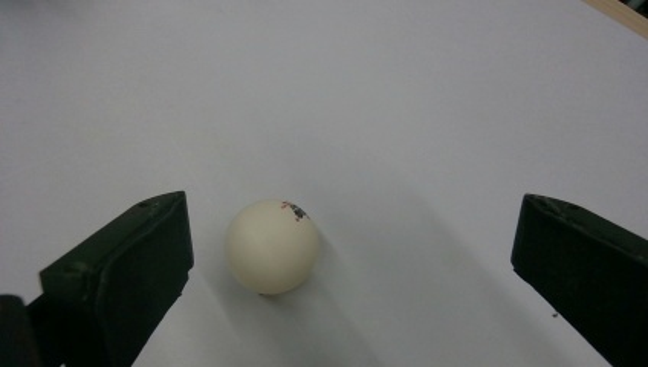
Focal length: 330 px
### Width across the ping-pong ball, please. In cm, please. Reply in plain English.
Close to 3.7 centimeters.

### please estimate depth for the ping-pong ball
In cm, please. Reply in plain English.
The camera is 12.9 centimeters from the ping-pong ball.

